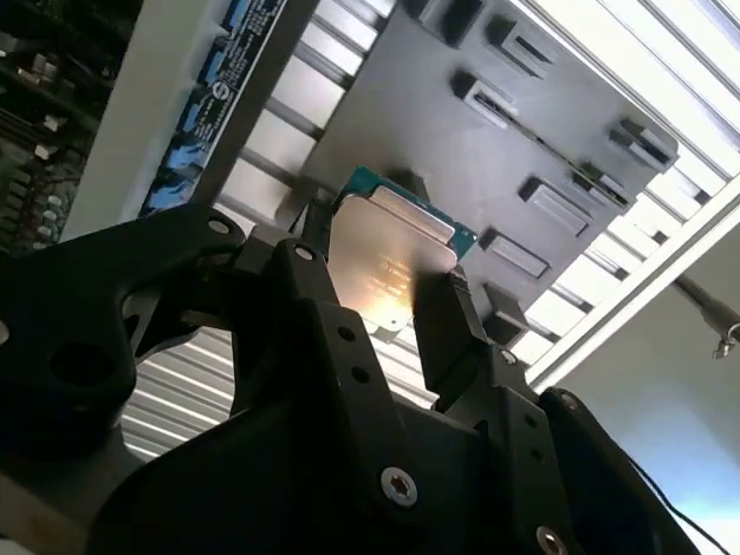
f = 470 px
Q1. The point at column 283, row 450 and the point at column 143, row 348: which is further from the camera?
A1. the point at column 143, row 348

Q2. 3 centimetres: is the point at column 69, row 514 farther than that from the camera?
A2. yes

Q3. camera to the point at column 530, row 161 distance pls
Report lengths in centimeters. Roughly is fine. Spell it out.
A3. thirty-three centimetres

